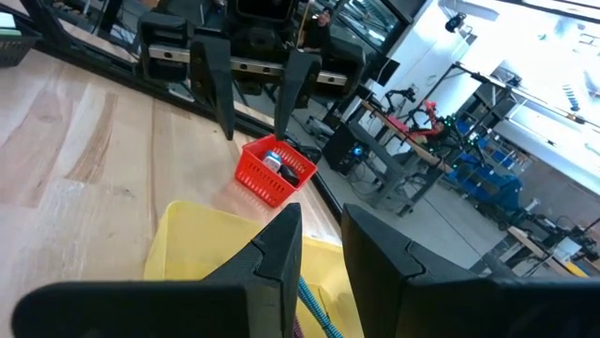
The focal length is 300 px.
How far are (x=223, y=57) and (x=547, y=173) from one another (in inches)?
210.95

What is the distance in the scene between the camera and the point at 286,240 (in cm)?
7.6

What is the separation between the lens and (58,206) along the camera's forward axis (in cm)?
27.8

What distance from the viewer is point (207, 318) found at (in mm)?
35

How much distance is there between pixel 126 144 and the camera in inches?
15.90

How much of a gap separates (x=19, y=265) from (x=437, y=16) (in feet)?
17.53

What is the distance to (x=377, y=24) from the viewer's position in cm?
456.9

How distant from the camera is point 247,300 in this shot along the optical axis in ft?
0.11

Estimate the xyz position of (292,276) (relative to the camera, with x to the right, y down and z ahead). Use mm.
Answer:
(-1, 26, 72)

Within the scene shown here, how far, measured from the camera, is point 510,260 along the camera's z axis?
2.63m

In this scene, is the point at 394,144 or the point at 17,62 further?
the point at 394,144

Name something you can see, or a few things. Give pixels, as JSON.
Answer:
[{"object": "small red mesh basket", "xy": [268, 183]}]

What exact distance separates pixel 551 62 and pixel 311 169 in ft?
16.14

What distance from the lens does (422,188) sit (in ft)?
11.38

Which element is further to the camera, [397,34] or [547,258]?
[397,34]

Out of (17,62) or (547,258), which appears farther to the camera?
(547,258)

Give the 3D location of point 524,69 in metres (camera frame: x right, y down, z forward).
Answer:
(3.139, -1.338, 4.162)

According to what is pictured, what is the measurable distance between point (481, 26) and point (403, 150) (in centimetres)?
230.0
